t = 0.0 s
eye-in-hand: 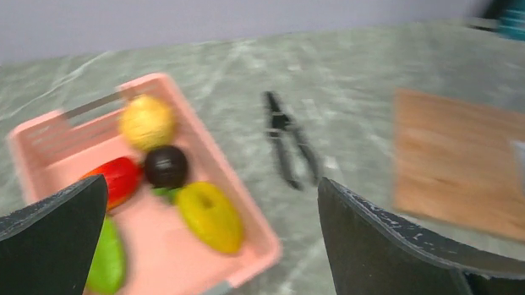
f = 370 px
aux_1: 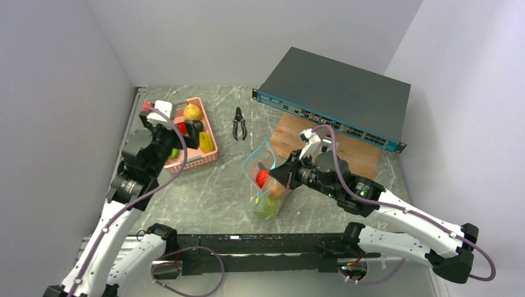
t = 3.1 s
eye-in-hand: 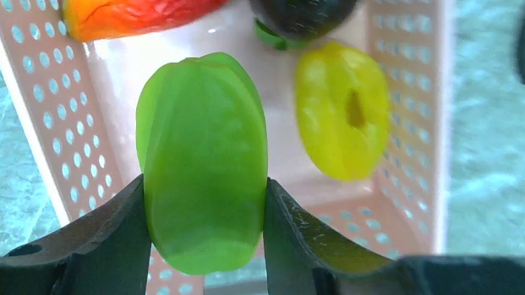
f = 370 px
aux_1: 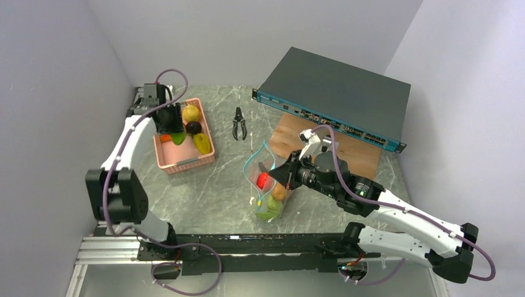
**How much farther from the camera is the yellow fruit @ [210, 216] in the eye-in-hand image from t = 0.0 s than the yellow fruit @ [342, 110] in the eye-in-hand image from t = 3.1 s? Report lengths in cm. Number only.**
20.8

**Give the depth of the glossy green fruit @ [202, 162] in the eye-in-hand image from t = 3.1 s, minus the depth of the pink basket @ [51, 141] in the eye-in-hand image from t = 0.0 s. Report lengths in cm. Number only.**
-35.8

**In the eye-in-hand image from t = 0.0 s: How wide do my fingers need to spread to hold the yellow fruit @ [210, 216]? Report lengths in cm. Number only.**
5.8

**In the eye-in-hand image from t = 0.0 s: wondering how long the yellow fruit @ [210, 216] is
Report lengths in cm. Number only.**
10.0

